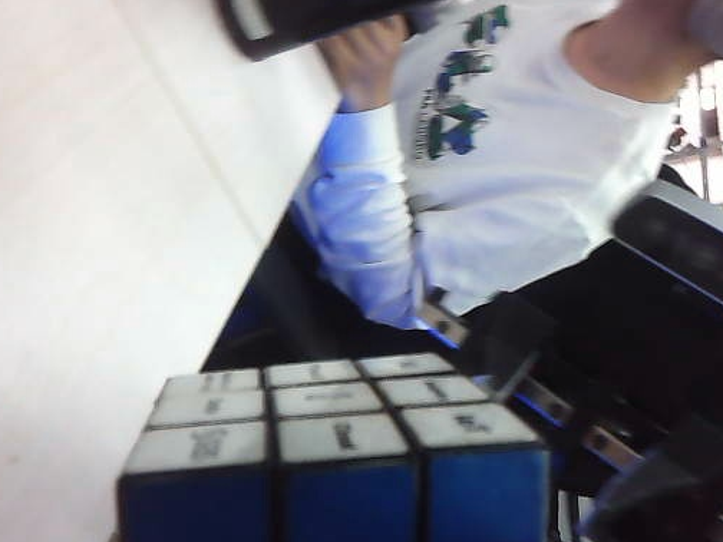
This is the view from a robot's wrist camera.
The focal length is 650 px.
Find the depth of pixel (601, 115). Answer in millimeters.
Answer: 720
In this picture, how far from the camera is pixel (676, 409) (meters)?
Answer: 0.262
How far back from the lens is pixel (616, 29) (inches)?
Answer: 27.9
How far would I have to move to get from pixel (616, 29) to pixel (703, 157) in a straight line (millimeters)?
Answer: 4554
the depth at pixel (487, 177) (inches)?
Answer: 29.5
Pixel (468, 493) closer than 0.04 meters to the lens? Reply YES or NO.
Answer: NO
